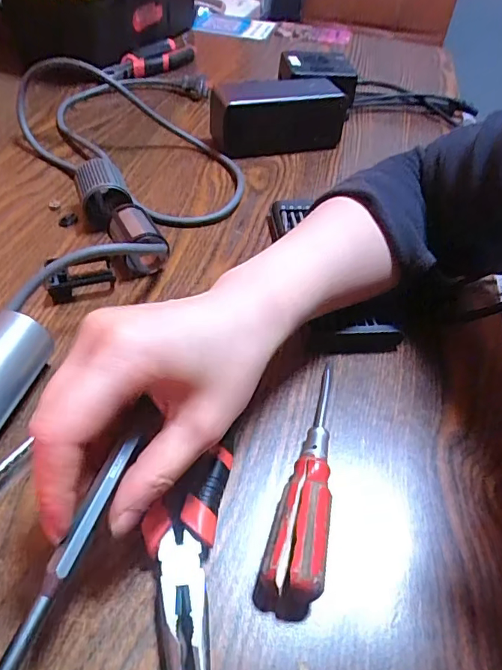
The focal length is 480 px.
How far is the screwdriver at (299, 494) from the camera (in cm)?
24.1
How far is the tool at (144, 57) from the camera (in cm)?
63.9
